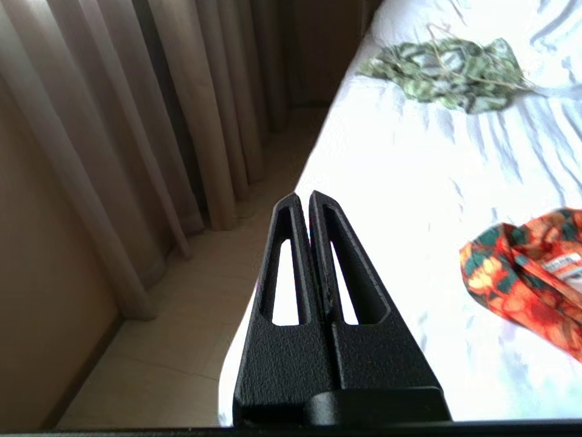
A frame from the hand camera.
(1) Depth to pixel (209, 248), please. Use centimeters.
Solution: 146.2
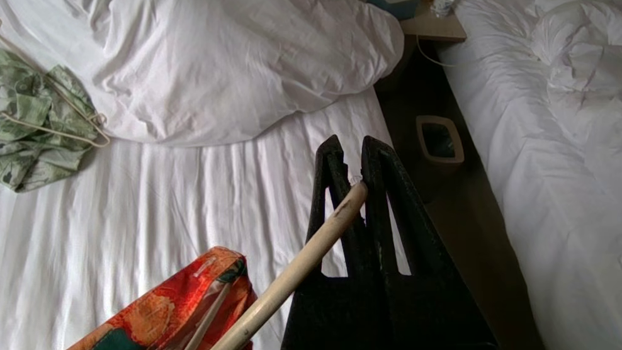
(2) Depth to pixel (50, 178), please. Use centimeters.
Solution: 81.9
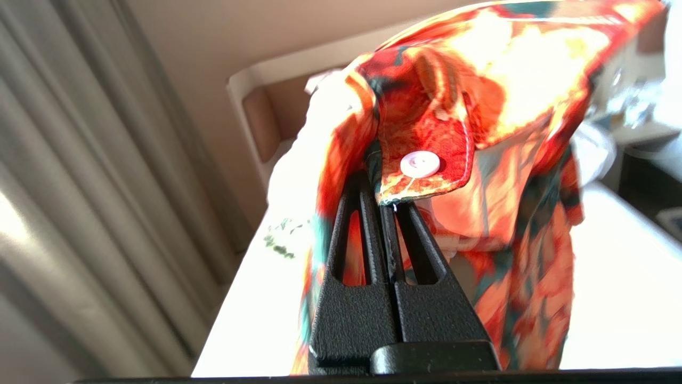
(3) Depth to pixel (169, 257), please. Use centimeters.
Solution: 152.6
